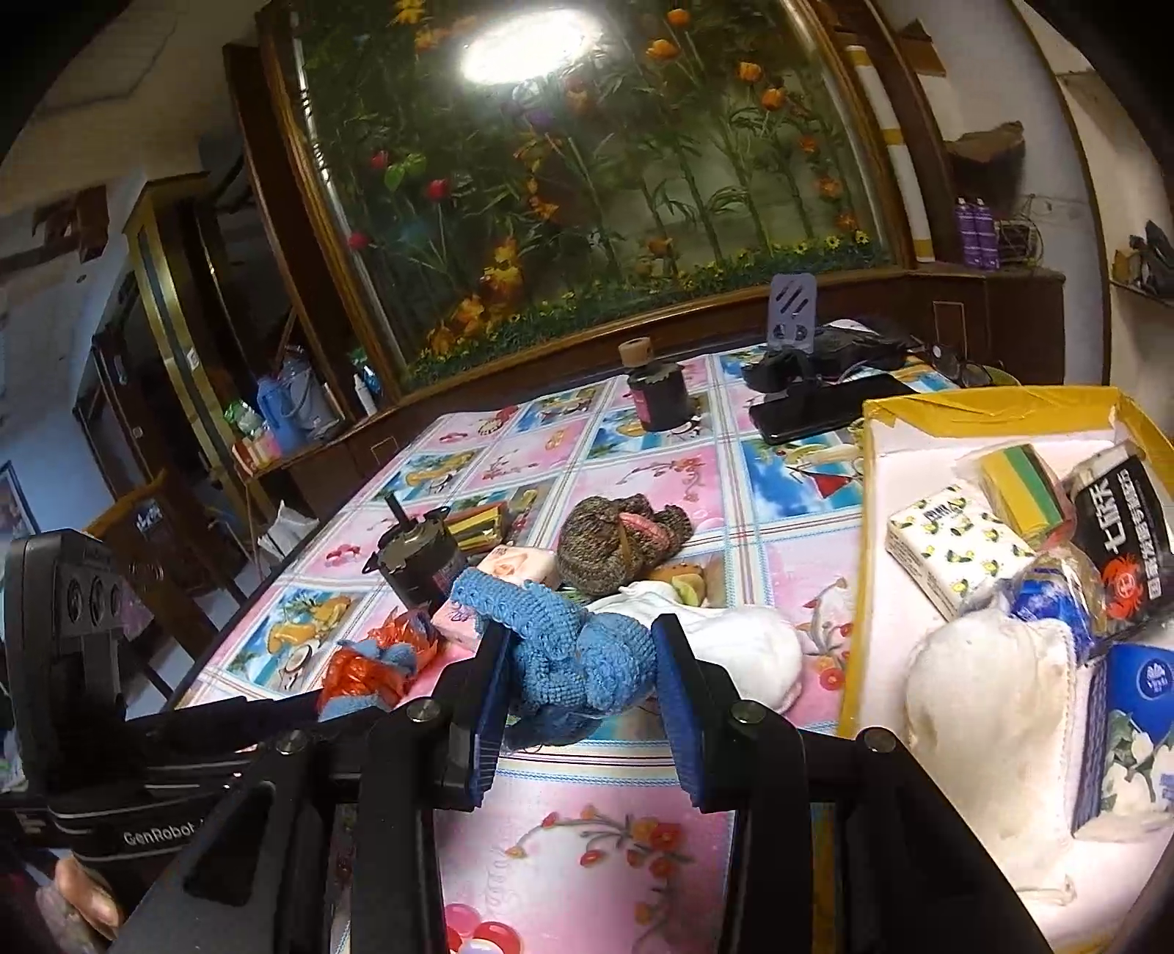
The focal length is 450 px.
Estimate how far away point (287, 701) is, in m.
0.156
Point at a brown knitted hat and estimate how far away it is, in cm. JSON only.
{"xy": [621, 544], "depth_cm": 25.2}
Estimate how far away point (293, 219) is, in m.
1.224
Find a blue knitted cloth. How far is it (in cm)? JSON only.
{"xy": [573, 646], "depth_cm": 11.0}
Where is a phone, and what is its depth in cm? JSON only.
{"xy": [822, 412], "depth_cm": 34.9}
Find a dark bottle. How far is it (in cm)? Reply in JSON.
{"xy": [657, 393], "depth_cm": 42.6}
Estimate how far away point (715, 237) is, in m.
1.137
